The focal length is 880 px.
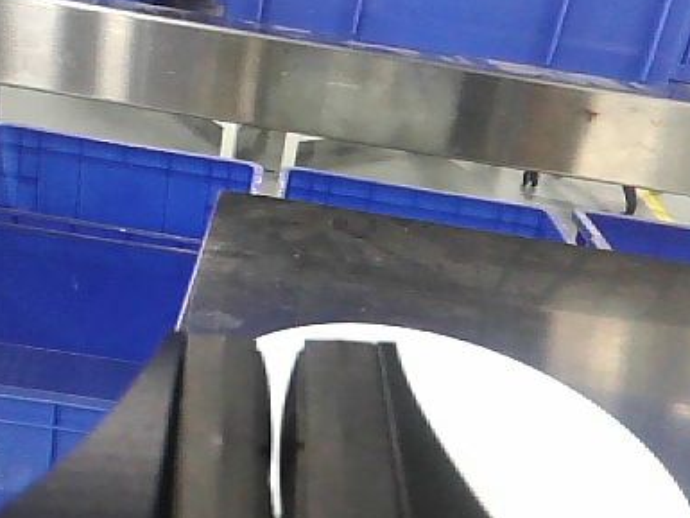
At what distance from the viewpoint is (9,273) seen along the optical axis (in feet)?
3.47

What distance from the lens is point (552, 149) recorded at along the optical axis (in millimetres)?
581

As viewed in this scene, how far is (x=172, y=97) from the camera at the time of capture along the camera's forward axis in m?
0.56

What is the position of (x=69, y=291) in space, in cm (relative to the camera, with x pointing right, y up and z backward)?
(-33.7, -4.0, -107.1)

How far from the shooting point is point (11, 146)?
52.74 inches

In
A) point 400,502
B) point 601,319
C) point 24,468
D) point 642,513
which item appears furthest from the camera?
point 24,468

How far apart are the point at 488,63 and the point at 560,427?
0.27 meters

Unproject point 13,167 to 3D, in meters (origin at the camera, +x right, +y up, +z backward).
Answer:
(-0.519, 0.143, -1.354)

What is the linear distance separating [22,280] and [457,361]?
788 millimetres

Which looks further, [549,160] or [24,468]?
[24,468]

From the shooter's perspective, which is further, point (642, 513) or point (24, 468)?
point (24, 468)

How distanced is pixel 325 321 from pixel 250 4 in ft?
0.72

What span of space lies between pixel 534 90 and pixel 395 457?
50.4cm

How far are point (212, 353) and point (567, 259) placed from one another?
1.634ft

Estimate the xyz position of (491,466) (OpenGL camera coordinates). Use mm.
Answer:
(58, -82, -370)

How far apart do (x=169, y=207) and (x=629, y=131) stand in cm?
93.6

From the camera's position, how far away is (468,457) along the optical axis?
1.231 feet

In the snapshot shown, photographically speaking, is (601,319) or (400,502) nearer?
(400,502)

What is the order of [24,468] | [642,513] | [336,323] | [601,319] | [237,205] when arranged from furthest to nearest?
[24,468], [237,205], [601,319], [336,323], [642,513]

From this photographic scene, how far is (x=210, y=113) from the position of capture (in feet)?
1.84

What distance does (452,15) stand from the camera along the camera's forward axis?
560mm

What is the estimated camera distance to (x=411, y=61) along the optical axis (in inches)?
21.90

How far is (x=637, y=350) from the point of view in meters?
0.49
